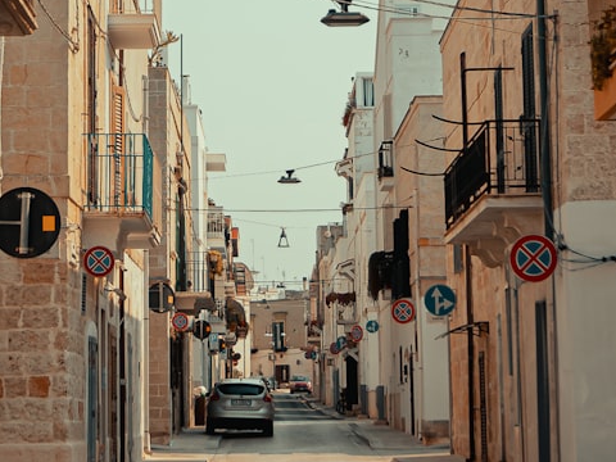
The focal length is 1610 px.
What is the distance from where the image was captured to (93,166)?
77.1ft

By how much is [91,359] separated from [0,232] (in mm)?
9341

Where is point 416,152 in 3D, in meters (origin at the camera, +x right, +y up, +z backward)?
(2.78, 2.03, -41.64)

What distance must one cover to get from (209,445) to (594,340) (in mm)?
20837

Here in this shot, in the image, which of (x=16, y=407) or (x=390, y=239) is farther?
(x=390, y=239)

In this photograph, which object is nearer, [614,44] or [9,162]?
[614,44]

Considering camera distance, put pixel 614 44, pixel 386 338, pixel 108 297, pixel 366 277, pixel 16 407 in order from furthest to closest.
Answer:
pixel 366 277 > pixel 386 338 > pixel 108 297 > pixel 16 407 > pixel 614 44

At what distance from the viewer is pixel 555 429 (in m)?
21.5

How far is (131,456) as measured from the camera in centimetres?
3048

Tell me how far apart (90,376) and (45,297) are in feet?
11.5

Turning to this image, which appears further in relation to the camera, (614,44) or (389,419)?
(389,419)

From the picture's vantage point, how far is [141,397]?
3346cm

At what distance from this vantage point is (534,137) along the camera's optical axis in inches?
867

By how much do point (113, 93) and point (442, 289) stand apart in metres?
6.72

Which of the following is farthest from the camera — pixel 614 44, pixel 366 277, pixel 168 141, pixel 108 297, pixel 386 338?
pixel 366 277

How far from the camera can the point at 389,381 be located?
53.9 metres

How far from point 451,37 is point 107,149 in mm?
9546

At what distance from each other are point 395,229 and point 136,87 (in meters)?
13.3

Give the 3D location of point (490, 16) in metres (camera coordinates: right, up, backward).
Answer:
(2.89, 3.41, -25.67)

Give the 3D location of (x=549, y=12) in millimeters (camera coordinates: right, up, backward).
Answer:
(3163, 2867, -21270)

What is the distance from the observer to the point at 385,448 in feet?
128

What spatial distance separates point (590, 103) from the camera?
2052cm

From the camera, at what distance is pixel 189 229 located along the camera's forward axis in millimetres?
59004
